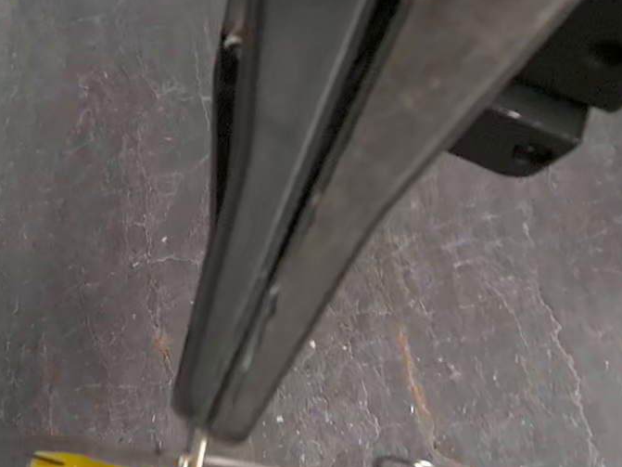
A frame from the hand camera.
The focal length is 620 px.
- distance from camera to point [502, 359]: 42.8 cm
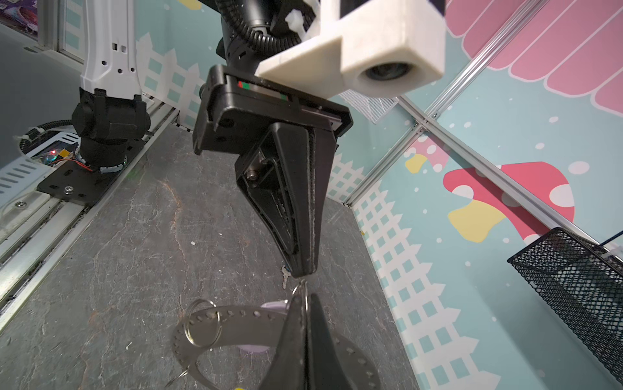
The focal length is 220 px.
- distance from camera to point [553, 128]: 50.6 cm
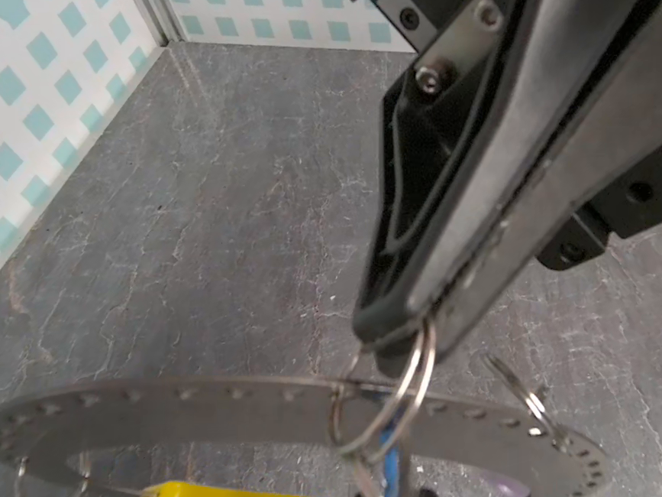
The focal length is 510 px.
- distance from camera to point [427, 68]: 11.7 cm
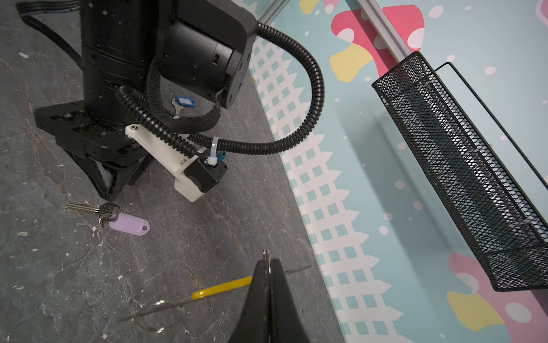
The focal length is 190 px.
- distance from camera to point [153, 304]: 24.9 cm
